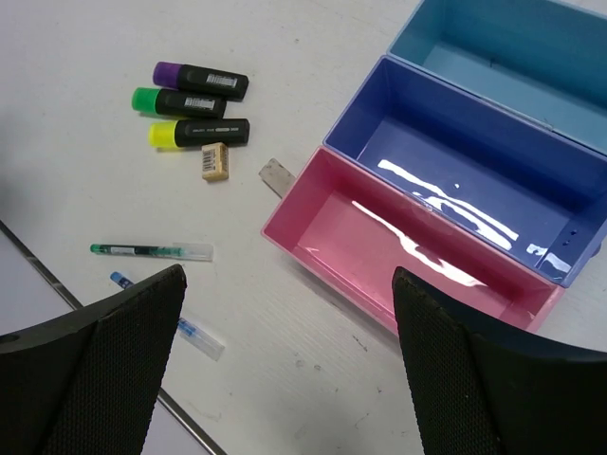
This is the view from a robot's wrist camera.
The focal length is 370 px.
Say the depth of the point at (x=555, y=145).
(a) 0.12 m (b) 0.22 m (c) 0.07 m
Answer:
b
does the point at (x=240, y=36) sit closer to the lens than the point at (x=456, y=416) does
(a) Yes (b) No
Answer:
b
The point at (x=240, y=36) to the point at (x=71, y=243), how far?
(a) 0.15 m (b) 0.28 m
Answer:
b
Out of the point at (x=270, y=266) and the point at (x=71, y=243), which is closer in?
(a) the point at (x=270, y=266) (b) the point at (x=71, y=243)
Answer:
a
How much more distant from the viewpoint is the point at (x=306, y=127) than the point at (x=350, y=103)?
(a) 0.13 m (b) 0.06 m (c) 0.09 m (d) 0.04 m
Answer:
c
